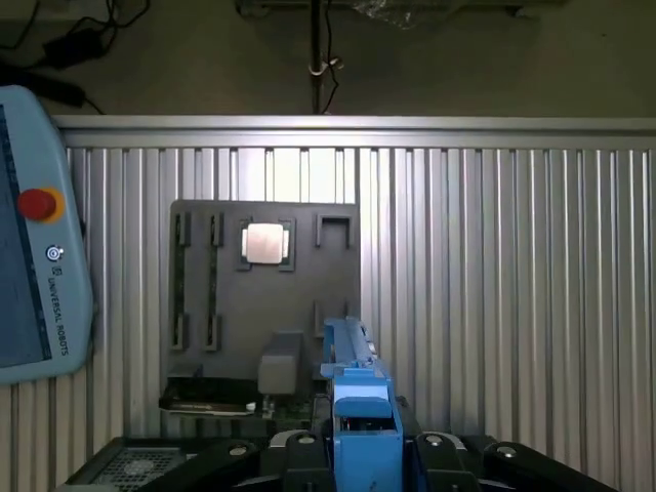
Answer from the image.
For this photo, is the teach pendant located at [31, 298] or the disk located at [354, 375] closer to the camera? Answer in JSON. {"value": "disk"}
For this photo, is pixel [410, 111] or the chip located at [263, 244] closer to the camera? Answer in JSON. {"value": "chip located at [263, 244]"}
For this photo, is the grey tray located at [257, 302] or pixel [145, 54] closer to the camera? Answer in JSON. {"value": "grey tray located at [257, 302]"}
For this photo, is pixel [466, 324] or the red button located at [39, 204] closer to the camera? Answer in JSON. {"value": "red button located at [39, 204]"}
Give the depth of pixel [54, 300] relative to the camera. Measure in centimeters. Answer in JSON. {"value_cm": 40.2}
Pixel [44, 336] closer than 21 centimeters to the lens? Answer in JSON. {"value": false}
